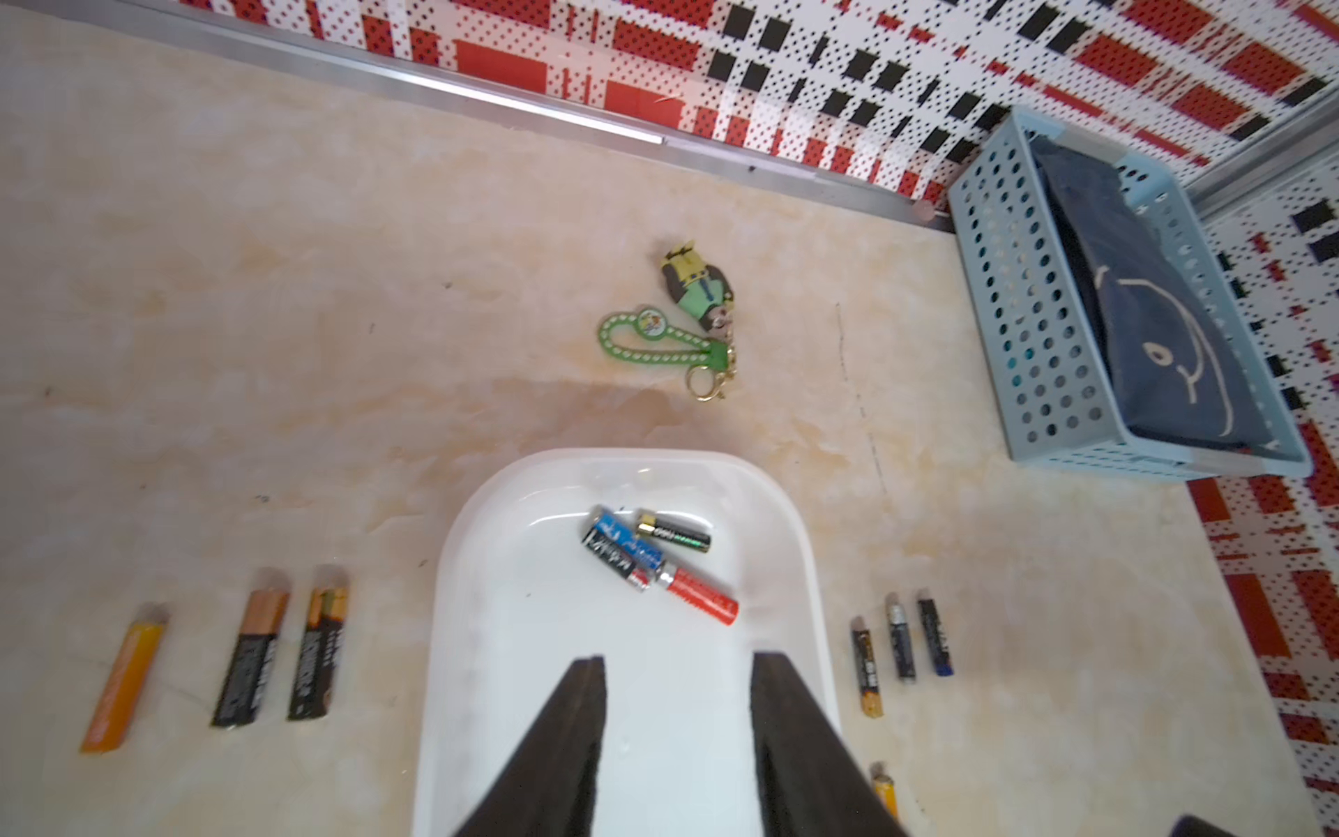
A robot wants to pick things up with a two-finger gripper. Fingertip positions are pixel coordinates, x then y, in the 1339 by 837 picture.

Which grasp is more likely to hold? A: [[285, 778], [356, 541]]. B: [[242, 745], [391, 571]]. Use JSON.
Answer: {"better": "A", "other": "slips"}

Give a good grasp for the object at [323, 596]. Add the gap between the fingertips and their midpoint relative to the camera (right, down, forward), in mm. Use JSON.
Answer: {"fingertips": [[312, 741], [332, 568]], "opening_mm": 66, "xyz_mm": [-158, 99, 210]}

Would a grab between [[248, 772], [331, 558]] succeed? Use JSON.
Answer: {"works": false, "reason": "slips"}

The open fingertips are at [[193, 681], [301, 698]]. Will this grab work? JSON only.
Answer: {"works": false, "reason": "blocked"}

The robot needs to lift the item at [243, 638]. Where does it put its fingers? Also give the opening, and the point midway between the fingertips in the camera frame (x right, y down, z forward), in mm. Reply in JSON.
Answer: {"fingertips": [[227, 785], [280, 543]], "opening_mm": 88, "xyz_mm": [-181, 98, 202]}

